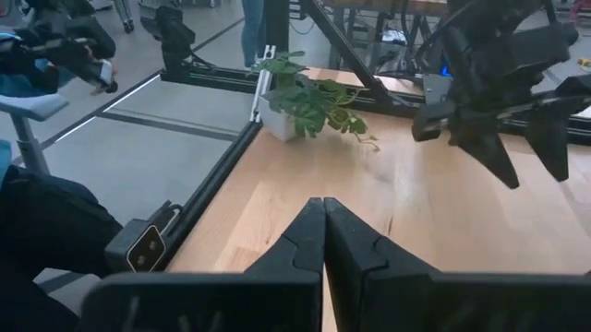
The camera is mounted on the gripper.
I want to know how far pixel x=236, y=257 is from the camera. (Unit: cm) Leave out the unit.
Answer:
33.5
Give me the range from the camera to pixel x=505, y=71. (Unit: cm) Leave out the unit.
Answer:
28.0
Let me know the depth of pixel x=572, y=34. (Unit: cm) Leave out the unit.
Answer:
25.9
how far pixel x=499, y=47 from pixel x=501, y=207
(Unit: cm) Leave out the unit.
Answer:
22.4
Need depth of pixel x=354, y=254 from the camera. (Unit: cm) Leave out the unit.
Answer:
6.8
